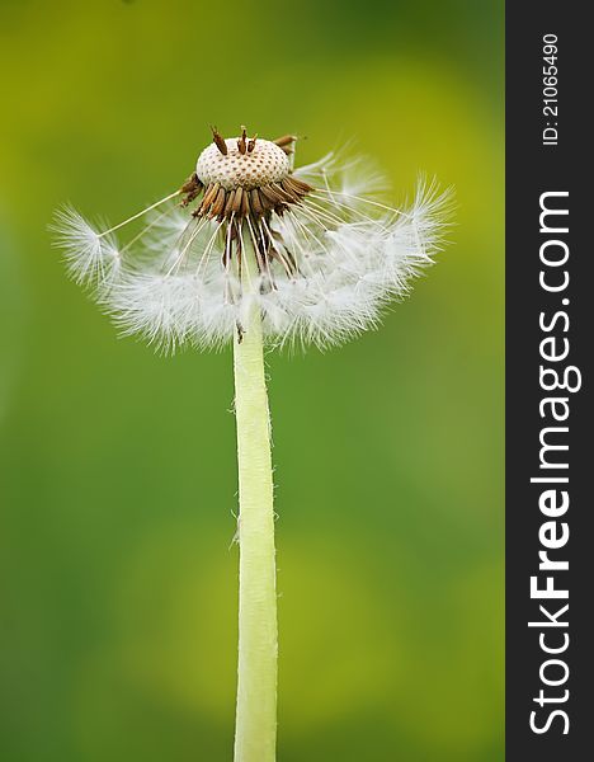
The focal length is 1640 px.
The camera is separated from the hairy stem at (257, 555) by 17.0 centimeters.
